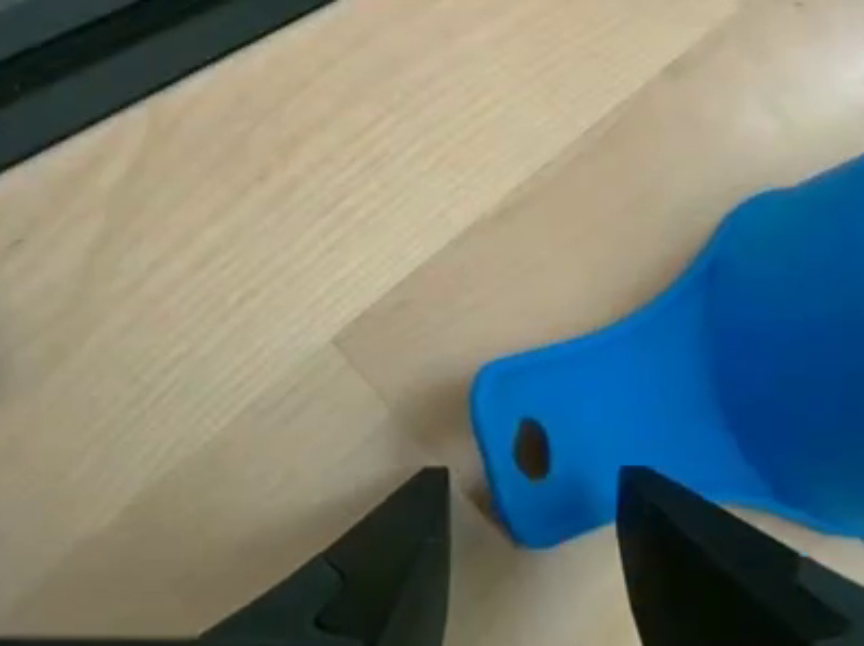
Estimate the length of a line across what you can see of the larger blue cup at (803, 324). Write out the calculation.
True size ≈ 6.8 cm
Endpoints: (772, 191), (854, 536)
Size in pixels = √((854 − 772)² + (536 − 191)²) = 355 px
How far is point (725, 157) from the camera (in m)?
0.157
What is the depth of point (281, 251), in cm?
10.7
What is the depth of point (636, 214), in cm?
14.1
